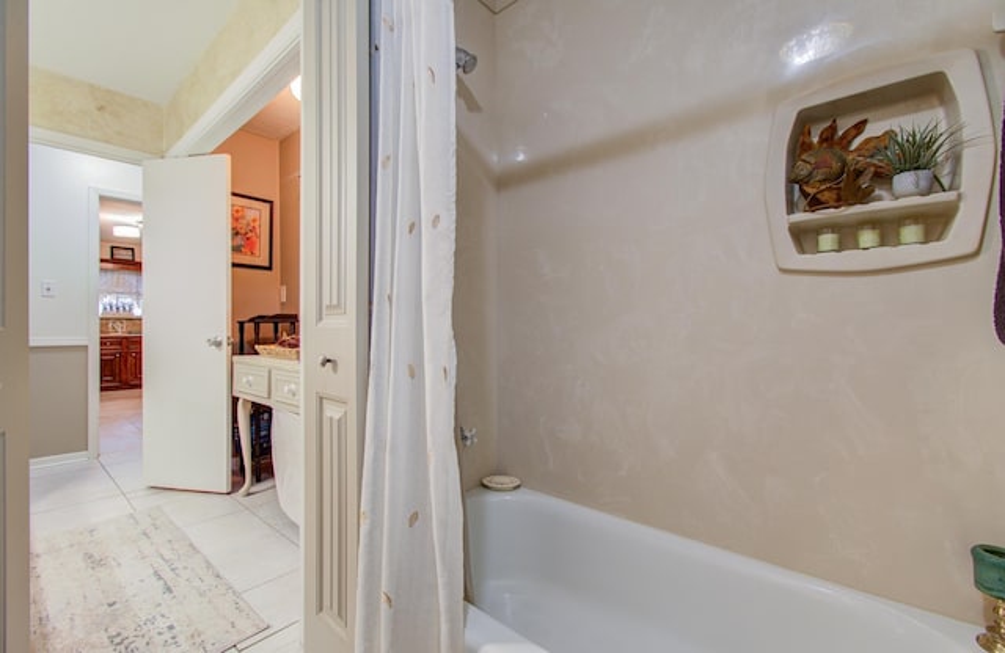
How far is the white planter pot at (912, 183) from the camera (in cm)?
96.0
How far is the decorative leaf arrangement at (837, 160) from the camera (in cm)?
107.2
